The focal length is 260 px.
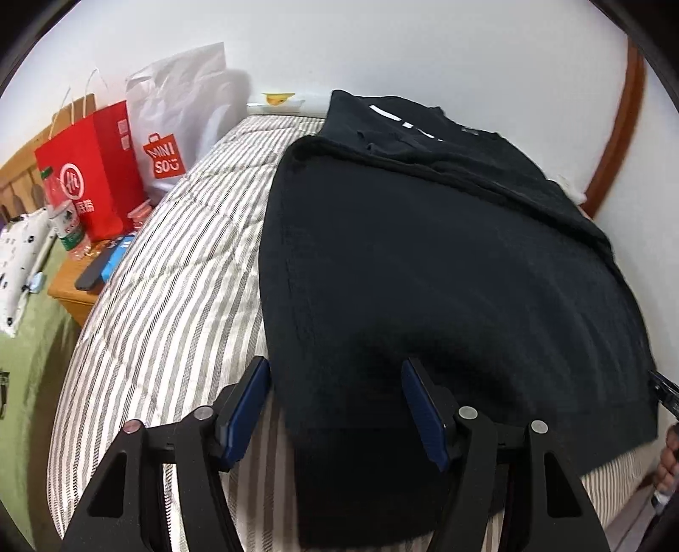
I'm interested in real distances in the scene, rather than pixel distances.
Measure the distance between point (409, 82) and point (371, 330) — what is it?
1.788ft

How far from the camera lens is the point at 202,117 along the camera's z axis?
357 mm

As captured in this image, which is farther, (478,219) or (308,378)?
(478,219)

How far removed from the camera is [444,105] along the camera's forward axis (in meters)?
0.43

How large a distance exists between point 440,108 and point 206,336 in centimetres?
59.5

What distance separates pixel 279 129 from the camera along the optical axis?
352 millimetres

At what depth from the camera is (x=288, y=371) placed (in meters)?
0.12

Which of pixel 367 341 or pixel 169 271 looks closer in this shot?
pixel 367 341

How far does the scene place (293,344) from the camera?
12.4 cm

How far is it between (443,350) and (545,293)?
13.8 cm

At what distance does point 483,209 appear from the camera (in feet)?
0.81

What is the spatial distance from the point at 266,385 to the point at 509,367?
137mm

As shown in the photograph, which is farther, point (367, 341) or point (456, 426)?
point (367, 341)

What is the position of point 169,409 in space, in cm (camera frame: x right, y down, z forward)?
(-8.1, 5.6, 10.0)

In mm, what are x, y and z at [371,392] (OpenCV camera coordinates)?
(17, 46, 116)

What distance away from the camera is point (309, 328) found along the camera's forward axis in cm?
13.0

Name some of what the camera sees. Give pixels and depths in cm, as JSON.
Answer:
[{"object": "grey-and-white striped quilted bed", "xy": [169, 297], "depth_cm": 14.0}]

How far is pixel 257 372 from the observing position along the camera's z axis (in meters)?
0.10
